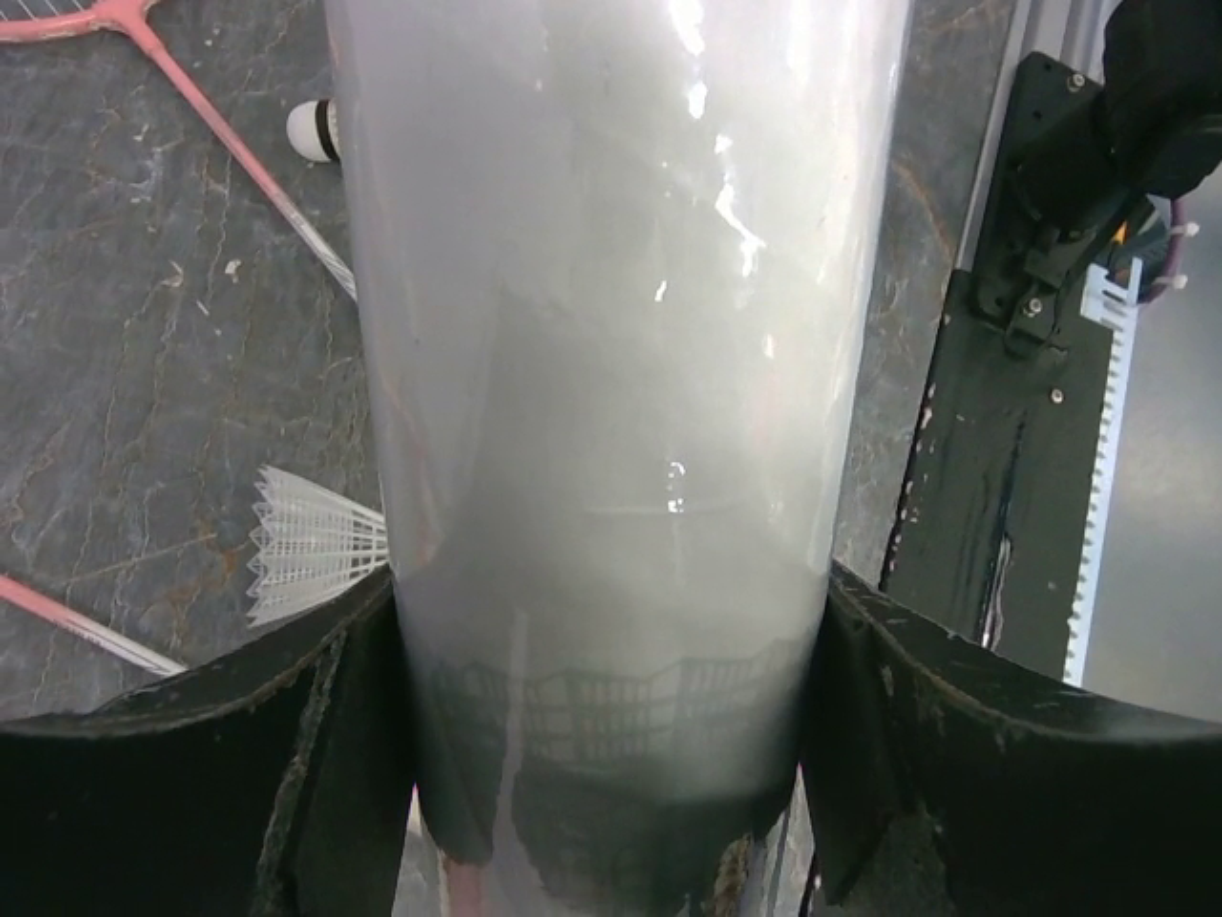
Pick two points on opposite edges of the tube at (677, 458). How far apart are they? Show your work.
Real size ≈ 5.8 cm
Opposite edges: (379, 458), (842, 458)
Size in the image = 842 − 379 = 463 px
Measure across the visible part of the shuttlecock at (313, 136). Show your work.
Real size ≈ 2.7 cm
Opposite edges: (313, 100), (313, 161)
Size in the image = 161 − 100 = 61 px
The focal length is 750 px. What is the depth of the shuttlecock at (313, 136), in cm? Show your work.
Distance = focal length × real size ÷ size in the image = 750 × 2.7 ÷ 61 = 33.2 cm
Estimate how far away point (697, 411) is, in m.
0.078
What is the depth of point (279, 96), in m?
0.361
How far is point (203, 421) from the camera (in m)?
0.324
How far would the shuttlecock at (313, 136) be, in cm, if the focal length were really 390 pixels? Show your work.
Distance = focal length × real size ÷ size in the image = 390 × 2.7 ÷ 61 = 17.3 cm
